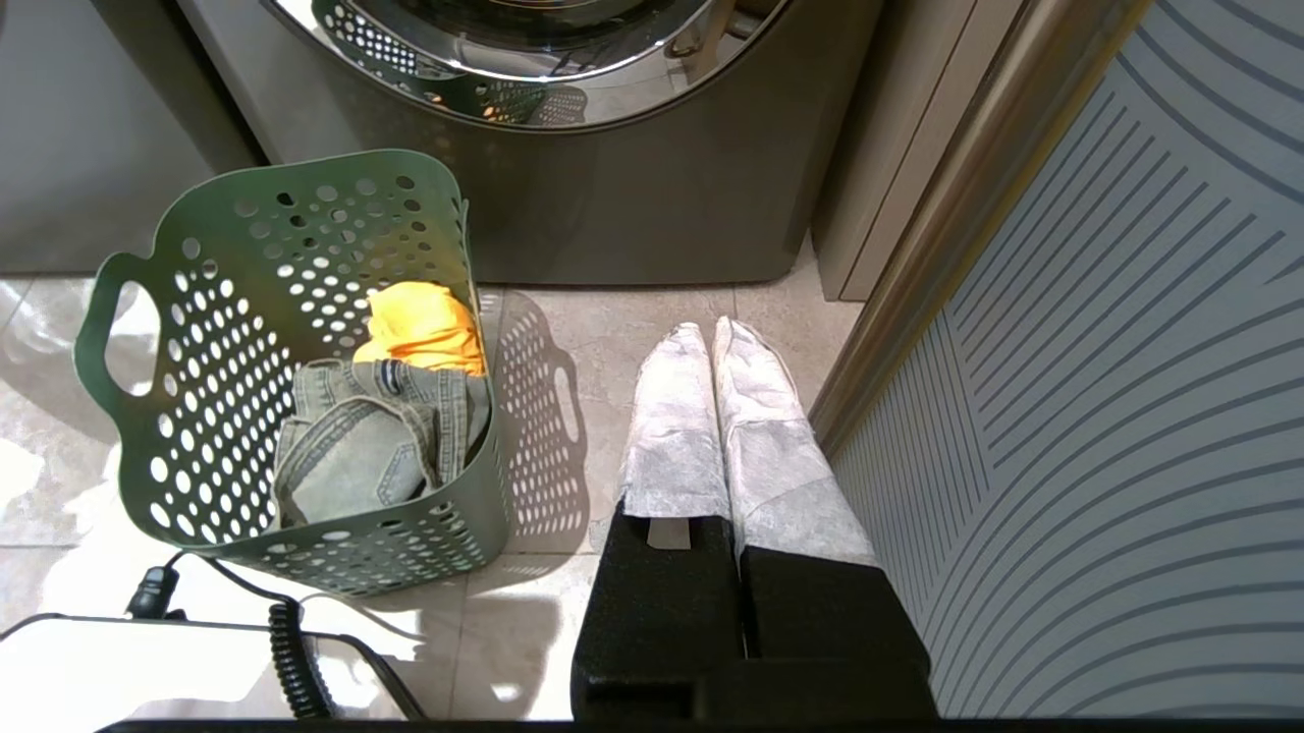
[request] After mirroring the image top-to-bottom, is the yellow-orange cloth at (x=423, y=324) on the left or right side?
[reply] Left
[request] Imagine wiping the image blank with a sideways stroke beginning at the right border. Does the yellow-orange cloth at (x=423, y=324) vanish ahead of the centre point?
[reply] No
